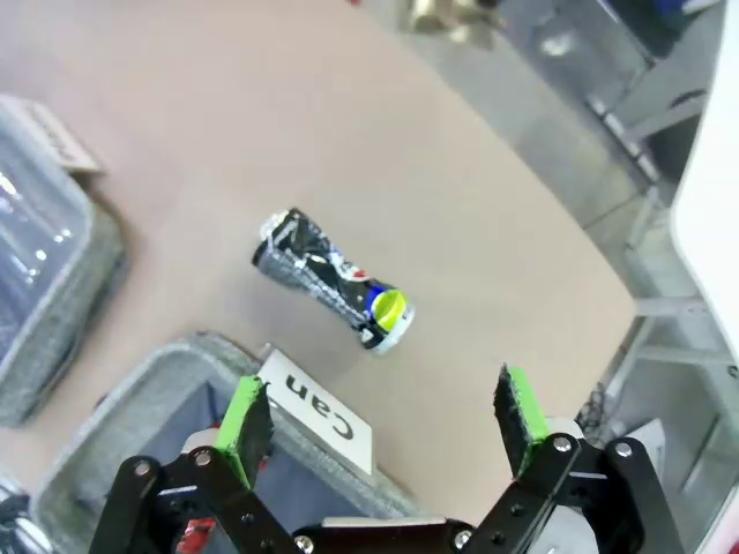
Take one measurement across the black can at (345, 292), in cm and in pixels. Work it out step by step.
Physical span ≈ 13.4 cm
Opposite edges: (262, 226), (401, 338)
Span in the image = √((401 − 262)² + (338 − 226)²) = 179 px
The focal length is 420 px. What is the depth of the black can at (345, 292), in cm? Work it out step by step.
Depth = focal length × physical span ÷ span in the image = 420 × 13.4 ÷ 179 = 31.4 cm
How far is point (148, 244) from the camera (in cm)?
32.6
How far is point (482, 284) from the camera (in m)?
0.395
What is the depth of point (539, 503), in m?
0.078
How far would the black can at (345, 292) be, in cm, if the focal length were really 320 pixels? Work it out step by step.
Depth = focal length × physical span ÷ span in the image = 320 × 13.4 ÷ 179 = 24.0 cm
